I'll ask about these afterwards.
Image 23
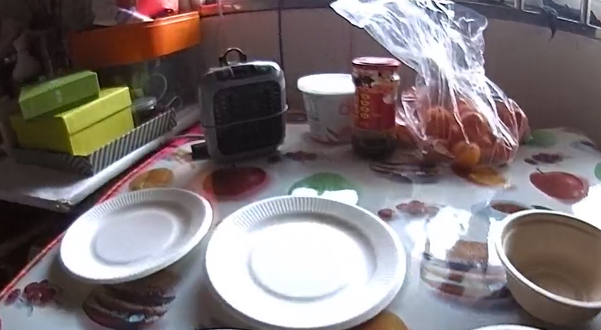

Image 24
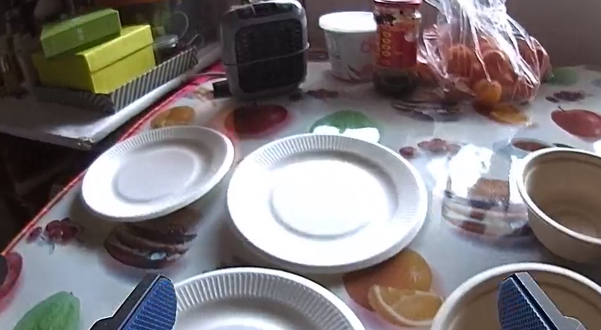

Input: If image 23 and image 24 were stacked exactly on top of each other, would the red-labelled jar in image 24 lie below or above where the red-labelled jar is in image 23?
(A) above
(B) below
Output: (A) above
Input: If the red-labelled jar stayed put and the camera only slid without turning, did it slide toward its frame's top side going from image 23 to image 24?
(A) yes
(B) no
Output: (B) no
